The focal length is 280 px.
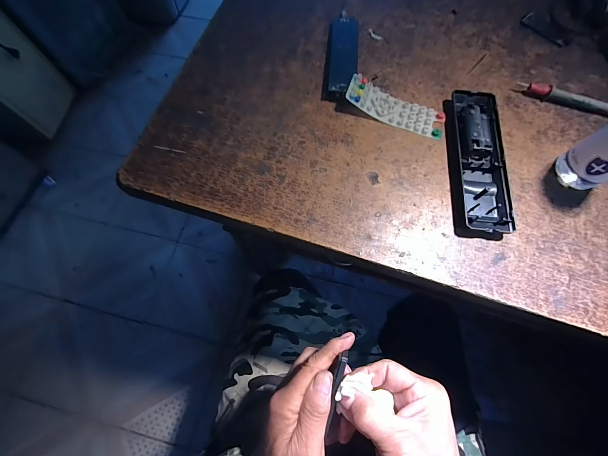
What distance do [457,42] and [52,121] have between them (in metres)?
1.395

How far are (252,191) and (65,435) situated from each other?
1.042m

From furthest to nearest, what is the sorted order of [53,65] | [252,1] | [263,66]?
[53,65]
[252,1]
[263,66]

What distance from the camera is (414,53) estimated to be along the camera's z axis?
0.300 m

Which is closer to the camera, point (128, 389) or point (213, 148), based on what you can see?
point (213, 148)

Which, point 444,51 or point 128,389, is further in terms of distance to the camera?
point 128,389

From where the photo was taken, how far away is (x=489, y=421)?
0.883 metres

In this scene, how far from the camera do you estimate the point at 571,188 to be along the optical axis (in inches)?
9.68

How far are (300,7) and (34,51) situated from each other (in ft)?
4.118

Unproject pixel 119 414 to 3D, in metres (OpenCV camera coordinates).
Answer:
(-0.533, 0.540, 0.807)

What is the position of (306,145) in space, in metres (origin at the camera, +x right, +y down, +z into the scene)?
(0.002, -0.074, 0.255)

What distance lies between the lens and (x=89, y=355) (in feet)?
2.774

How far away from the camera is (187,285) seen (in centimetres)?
95.7

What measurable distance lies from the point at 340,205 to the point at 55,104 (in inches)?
55.13

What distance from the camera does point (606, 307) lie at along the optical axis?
21.0cm

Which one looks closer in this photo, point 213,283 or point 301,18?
point 301,18

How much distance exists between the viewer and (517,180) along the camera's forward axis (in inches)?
9.79

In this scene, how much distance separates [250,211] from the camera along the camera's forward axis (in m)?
0.232

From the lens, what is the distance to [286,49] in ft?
0.970

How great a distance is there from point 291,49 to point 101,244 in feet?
3.267

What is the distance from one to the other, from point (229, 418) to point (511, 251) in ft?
1.375

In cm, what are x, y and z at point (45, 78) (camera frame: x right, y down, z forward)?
(-95.7, -55.3, 107.5)

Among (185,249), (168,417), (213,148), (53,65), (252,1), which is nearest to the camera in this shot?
(213,148)
